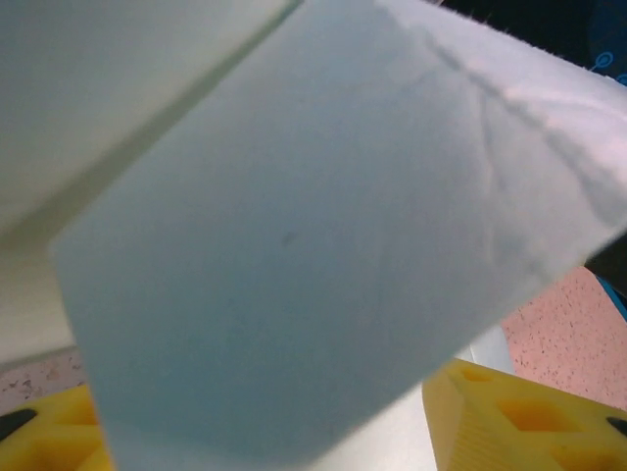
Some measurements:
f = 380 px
Quick check: how far is the point at x=33, y=423 from the point at x=461, y=412 (centimetres)? Digits only. 7.4
How far does the camera sit from the point at x=569, y=45 (centimetres)? Digits only. 49.6
Tell me the distance from the viewpoint to the point at x=446, y=397. In centimetres, please. Digits only. 7.9
what is distance of the point at x=33, y=423 to the camera
In centimetres, please. Digits only. 6.1
What depth does the camera see the point at x=461, y=412 at (centimetres)? Digits only. 7.1
depth check: the point at x=60, y=431 beyond the point at x=578, y=41? Return a boolean. False
Could you estimate how far the point at x=458, y=426 is from the camera (centimetres)? Digits only. 7.3
Estimate the distance that separates the point at x=458, y=426 and the point at x=446, y=397. In centimetres, please. Digits only. 0.7
